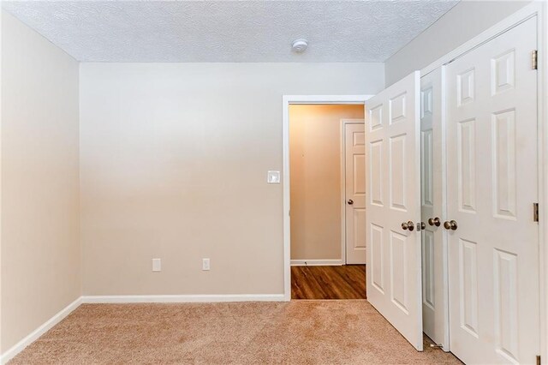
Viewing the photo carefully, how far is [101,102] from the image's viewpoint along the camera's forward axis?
2781 millimetres

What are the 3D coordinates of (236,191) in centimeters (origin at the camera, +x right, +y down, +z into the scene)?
(-38, 9, 283)

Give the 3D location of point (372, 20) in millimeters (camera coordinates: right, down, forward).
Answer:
(743, -1223, 2088)

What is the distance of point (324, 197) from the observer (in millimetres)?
4109

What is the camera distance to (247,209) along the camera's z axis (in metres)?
2.84

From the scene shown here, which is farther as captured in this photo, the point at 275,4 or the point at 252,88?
the point at 252,88

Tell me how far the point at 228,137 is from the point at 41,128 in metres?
1.55

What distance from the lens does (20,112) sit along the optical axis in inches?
80.8

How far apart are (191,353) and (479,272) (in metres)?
1.98

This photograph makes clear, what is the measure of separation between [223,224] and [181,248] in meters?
0.49

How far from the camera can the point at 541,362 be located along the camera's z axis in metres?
1.35

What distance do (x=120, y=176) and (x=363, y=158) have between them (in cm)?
320

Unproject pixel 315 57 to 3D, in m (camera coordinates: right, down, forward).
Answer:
(0.41, -1.23, 2.71)

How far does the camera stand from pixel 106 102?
2.79 meters

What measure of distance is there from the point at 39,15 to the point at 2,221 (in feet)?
4.88

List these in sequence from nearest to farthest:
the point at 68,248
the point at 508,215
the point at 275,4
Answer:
the point at 508,215 → the point at 275,4 → the point at 68,248

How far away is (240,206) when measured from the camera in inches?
112

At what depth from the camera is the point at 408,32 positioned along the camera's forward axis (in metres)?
2.26

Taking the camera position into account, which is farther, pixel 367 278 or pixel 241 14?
pixel 367 278

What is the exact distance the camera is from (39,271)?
2.23 metres

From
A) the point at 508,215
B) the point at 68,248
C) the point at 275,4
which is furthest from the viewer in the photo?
the point at 68,248

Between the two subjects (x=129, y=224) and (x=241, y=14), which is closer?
(x=241, y=14)

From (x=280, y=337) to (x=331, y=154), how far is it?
8.76 feet
